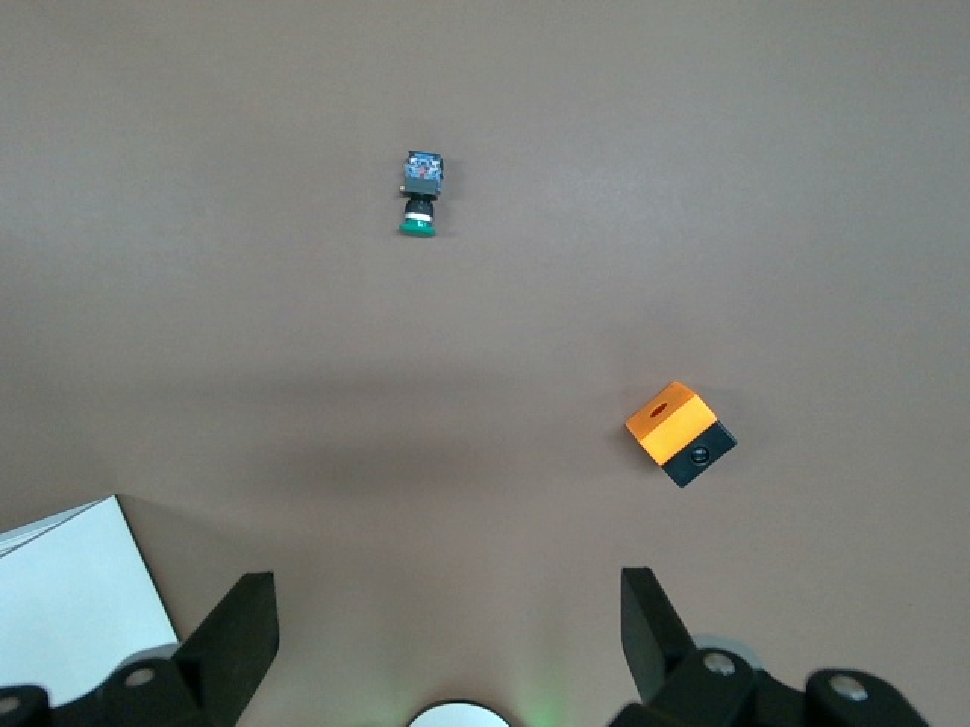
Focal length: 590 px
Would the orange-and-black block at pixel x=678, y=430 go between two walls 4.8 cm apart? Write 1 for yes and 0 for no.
0
